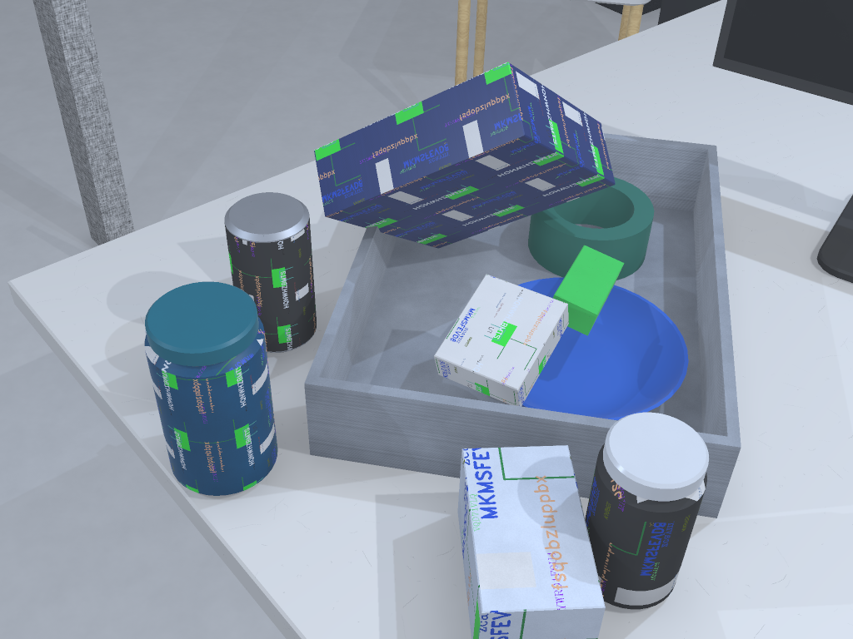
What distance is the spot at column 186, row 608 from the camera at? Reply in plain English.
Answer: In camera coordinates, the spot at column 186, row 608 has a depth of 57.6 inches.
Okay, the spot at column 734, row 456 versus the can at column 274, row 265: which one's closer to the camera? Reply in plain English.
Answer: Depth-wise, of the spot at column 734, row 456 and the can at column 274, row 265, the nearer is the spot at column 734, row 456.
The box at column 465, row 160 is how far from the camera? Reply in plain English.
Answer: Relative to the camera, the box at column 465, row 160 sits at a depth of 28.6 inches.
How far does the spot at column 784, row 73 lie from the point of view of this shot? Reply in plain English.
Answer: The z-distance from the camera to the spot at column 784, row 73 is 36.3 inches.
